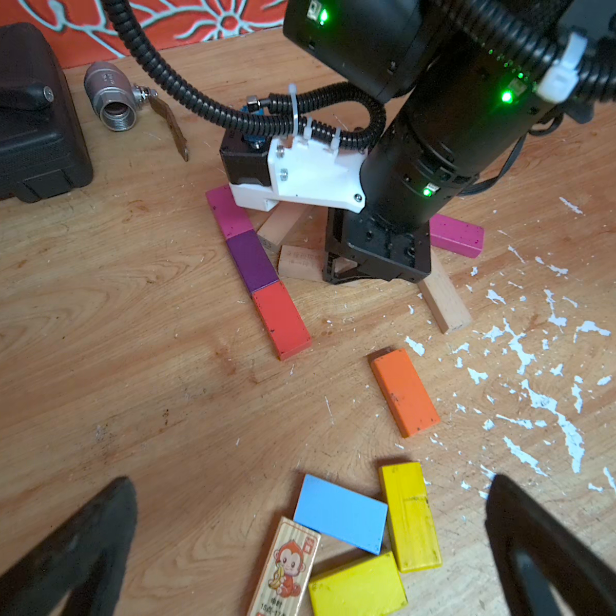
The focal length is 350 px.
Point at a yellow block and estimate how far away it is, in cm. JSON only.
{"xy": [402, 480], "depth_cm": 24.6}
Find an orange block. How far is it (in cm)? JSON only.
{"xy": [412, 409], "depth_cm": 26.7}
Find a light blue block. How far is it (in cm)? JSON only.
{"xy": [337, 512], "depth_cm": 23.5}
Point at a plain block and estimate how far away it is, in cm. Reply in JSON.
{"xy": [245, 247], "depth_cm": 32.0}
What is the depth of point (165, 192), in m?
0.36
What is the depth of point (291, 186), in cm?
21.1
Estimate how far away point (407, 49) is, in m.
0.15
